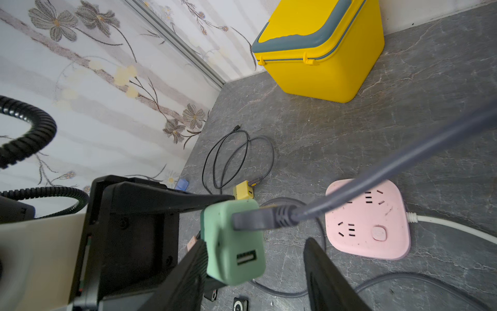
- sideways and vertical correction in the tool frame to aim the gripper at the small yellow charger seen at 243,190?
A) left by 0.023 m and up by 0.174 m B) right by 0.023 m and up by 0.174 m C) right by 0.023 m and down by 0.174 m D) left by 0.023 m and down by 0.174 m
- D)
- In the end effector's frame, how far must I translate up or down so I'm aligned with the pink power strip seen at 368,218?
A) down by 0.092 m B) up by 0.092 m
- A)
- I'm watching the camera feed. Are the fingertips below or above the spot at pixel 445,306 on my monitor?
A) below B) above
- B)
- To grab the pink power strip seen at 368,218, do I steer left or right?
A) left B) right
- B)
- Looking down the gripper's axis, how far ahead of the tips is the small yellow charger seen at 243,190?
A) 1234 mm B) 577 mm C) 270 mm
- C)
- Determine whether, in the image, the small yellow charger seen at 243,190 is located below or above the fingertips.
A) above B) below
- A)
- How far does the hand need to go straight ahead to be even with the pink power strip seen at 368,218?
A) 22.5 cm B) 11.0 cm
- B)
